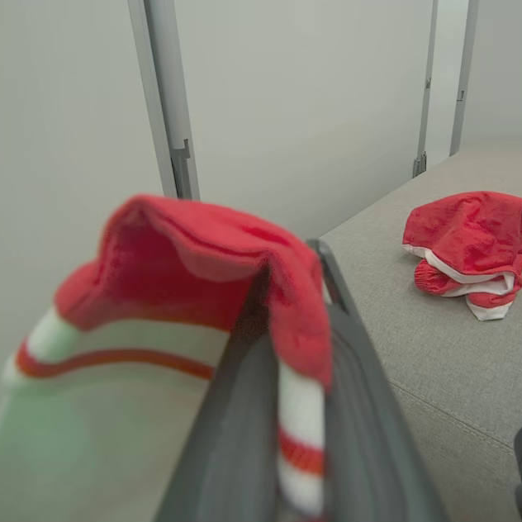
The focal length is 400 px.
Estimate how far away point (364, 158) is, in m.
1.248
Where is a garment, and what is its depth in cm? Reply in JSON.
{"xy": [467, 230], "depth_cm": 47.4}
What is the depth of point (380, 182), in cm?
137.8
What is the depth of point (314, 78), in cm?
94.3
